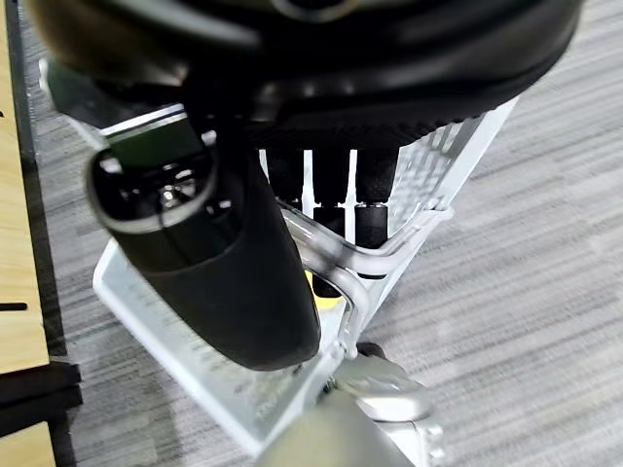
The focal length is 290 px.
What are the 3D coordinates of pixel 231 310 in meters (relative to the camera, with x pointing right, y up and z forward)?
(-0.016, -0.014, 0.061)

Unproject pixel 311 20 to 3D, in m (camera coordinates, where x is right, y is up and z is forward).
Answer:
(0.000, 0.032, 0.043)

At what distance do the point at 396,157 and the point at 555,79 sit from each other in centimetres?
82.9

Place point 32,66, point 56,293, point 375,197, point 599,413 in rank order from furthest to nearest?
point 32,66, point 56,293, point 599,413, point 375,197

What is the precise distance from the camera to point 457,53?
4.8cm

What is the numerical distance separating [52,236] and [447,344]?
2.946ft

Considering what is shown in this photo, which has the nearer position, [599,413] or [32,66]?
[599,413]

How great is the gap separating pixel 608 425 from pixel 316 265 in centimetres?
76.9

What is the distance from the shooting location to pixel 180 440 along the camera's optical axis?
1.901 feet

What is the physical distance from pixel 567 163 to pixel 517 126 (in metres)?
0.127

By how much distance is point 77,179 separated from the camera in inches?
27.80

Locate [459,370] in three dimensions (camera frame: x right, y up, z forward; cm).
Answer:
(28.6, -24.7, 56.2)

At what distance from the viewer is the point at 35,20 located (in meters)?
0.042

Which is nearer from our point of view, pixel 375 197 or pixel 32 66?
pixel 375 197

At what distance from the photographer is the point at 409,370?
1.869 feet

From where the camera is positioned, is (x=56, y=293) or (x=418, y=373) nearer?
(x=418, y=373)

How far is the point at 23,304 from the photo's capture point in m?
0.544

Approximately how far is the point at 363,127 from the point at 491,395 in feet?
2.179

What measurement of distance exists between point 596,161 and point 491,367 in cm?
48.6

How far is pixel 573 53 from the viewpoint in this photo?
66.0 centimetres

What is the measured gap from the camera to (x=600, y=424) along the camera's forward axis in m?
0.526

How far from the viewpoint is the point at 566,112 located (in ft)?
2.088

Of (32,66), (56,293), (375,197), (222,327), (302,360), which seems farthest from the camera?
(32,66)
